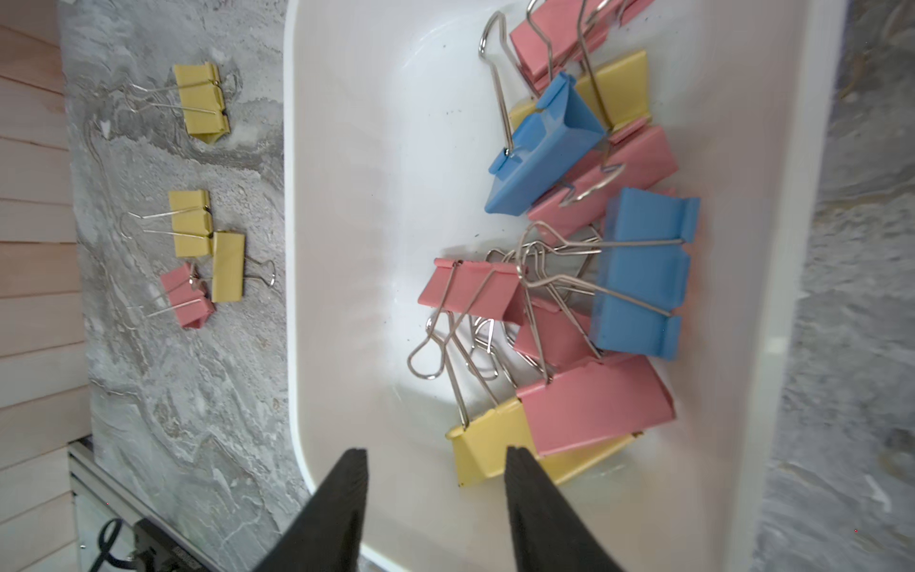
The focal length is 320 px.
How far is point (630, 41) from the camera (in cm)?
13.2
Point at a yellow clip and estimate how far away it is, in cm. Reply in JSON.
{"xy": [201, 96], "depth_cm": 24.2}
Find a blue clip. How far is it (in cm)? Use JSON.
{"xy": [557, 134], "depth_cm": 11.3}
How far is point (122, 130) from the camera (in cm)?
32.8
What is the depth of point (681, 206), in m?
0.102
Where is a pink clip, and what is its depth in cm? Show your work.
Pixel: (608, 398)
Edge pixels: (527, 418), (661, 382)
Span in pixels = √((661 − 527)² + (418 − 382)²) = 139 px
True span ≈ 5.1 cm
Depth = focal length × true span ÷ span in pixels = 320 × 5.1 ÷ 139 = 11.7 cm
